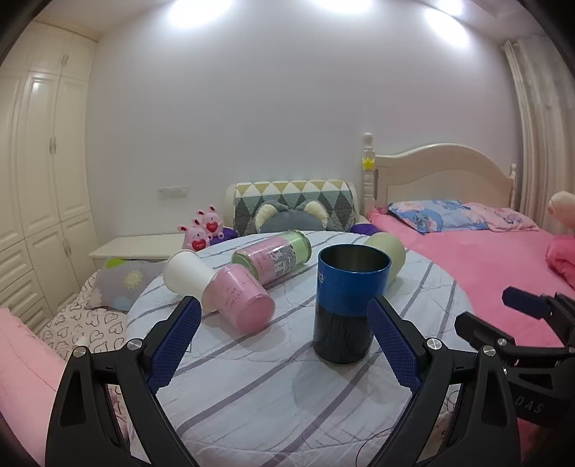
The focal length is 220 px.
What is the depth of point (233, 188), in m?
1.256
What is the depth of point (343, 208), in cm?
117.4
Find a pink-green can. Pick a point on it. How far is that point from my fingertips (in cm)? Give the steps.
Where the fingertips would meet: pixel (281, 293), depth ≈ 13.1 cm
Pink-green can: pixel (275, 256), depth ≈ 33.9 cm
Forward = object depth - fingertip depth = 33.9 - 13.1 = 20.8 cm
Right of the fingertips ≈ -1.0 cm
Down from the fingertips ≈ -0.4 cm
Straight-line distance = √(forward² + right² + down²) = √(20.8² + (-1.0)² + (-0.4)²) = 20.8 cm
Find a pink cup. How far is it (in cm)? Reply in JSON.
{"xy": [237, 301], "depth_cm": 23.0}
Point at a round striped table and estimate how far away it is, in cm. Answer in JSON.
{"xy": [273, 388], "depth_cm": 16.7}
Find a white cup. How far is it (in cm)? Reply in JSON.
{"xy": [185, 276], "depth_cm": 27.9}
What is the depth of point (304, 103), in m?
1.171
